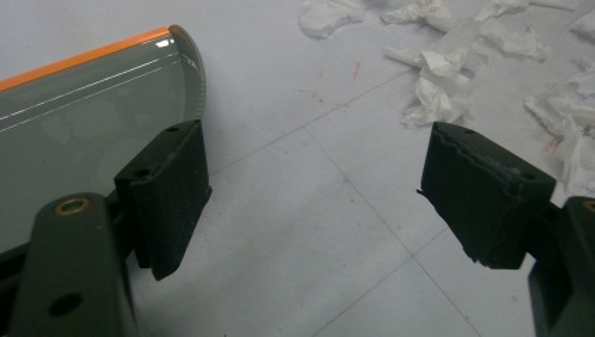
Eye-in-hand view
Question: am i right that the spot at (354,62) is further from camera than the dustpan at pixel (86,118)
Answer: yes

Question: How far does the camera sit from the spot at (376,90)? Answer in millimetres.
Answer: 200 millimetres

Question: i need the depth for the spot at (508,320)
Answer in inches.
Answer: 5.3 inches

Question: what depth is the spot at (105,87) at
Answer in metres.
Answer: 0.189 metres

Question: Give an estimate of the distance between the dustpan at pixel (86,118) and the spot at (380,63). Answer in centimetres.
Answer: 19.1 centimetres

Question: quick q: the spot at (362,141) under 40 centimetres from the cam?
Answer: yes

